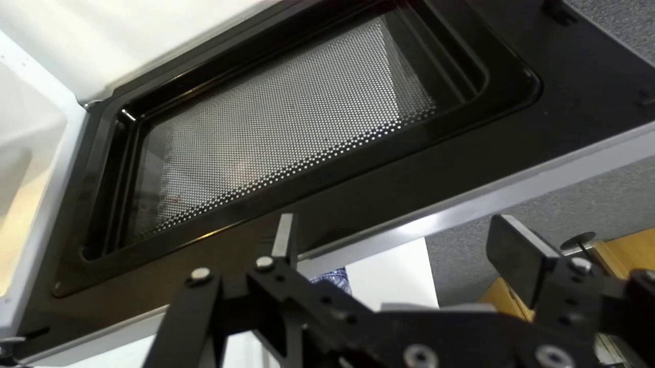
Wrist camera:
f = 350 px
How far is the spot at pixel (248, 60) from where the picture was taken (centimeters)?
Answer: It's about 30.0 cm away.
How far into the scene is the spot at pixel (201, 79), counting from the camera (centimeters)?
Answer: About 30.5 cm.
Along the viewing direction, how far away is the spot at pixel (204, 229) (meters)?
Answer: The spot at pixel (204, 229) sits about 0.190 m away.
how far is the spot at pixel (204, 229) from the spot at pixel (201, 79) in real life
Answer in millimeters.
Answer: Roughly 168 mm.
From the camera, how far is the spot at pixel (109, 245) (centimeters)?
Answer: About 23.6 cm from the camera.
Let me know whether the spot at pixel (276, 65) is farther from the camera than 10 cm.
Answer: yes
